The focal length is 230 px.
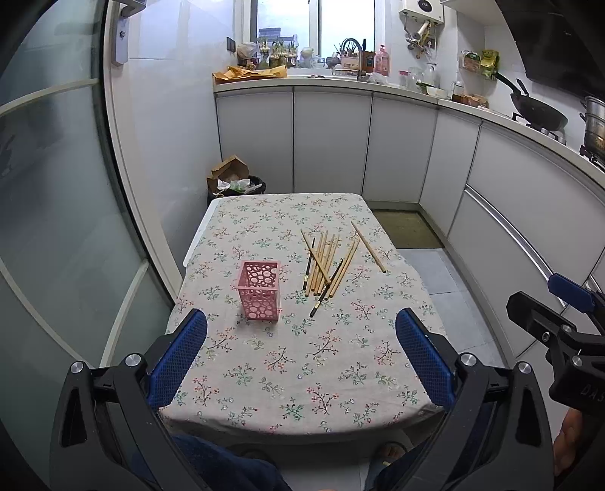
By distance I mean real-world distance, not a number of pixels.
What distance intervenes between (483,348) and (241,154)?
58.69 inches

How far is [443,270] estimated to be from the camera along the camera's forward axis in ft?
3.344

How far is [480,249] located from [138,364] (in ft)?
3.688

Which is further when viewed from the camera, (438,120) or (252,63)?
(252,63)

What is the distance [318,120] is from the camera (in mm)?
1069

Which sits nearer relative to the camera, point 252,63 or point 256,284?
point 256,284

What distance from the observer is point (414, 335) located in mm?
91

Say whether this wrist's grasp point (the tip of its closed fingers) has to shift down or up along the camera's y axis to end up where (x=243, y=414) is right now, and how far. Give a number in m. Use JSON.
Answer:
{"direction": "down", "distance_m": 0.237}

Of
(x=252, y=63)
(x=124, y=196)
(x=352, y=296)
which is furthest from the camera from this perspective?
(x=252, y=63)

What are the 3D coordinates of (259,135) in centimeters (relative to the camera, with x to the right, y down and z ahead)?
(-22.9, -58.9, 111.2)

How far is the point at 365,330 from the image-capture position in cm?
44.2

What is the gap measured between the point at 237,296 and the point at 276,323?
0.388 ft

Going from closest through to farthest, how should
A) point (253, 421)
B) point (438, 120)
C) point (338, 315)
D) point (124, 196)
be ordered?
point (253, 421) < point (124, 196) < point (338, 315) < point (438, 120)

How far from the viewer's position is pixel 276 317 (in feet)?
1.497

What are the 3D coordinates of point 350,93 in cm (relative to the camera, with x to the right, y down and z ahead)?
(24.3, -77.7, 97.7)

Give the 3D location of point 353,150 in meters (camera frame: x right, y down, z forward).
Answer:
(0.278, -0.529, 1.175)

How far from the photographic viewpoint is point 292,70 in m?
1.317

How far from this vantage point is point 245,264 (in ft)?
1.502

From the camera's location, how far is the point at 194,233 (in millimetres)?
905

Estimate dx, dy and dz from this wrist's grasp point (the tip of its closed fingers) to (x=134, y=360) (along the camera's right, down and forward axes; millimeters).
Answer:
(-63, 8, -68)

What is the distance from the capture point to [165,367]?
6.9cm

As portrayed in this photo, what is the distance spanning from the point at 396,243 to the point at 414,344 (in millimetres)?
1192

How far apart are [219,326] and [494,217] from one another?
40.34 inches

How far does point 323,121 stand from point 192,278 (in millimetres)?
983

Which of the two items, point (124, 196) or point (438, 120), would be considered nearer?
point (124, 196)

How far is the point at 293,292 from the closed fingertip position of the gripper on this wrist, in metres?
0.402

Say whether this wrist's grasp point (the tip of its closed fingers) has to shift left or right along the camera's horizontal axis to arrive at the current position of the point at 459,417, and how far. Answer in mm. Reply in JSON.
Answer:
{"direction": "right", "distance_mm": 45}
